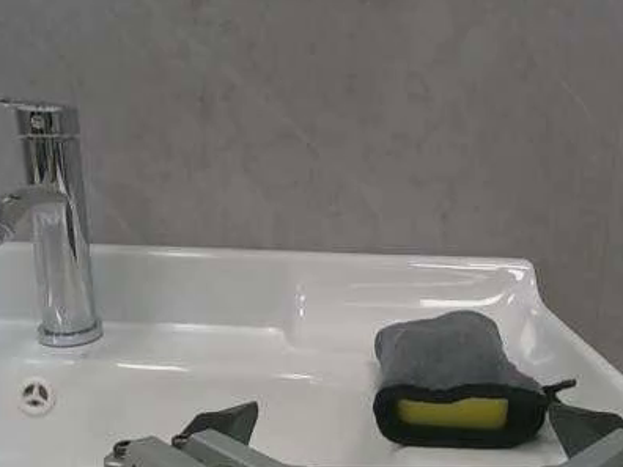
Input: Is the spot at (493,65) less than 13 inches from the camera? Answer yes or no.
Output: No.
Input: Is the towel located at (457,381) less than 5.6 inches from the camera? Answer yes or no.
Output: No.
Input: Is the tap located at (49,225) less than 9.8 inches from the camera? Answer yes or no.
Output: No.
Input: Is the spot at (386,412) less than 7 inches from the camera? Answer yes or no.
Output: No.
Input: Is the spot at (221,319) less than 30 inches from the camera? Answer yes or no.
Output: Yes.
